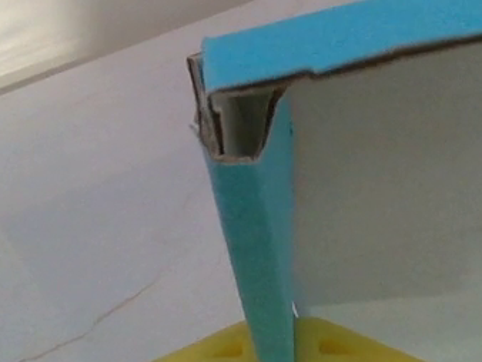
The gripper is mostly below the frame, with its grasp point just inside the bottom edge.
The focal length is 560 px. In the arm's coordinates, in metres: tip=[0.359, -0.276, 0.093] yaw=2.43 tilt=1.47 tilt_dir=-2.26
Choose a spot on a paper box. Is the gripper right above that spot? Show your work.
Paper box: pixel (471, 167)
Going straight down, the gripper lands at: (284, 350)
Offset right in the image ≈ 0.034 m
Offset up in the image ≈ 0.012 m
Image right, in the arm's axes = (cos(yaw), sin(yaw)) = (cos(2.43), sin(2.43)) = (-0.757, 0.653)
Image up, in the arm's axes = (-sin(yaw), cos(yaw)) = (-0.653, -0.757)
Move = offset right × image right + offset up × image up = 0.034 × (-0.757, 0.653) + 0.012 × (-0.653, -0.757) = (-0.034, 0.013) m
Goal = tip + move = (0.359, -0.276) + (-0.034, 0.013) = (0.325, -0.263) m
Distance to move = √((-0.034)² + 0.013²) = 0.036 m
Lined up (within 0.02 m)? 0.036 ≥ 0.02, so no
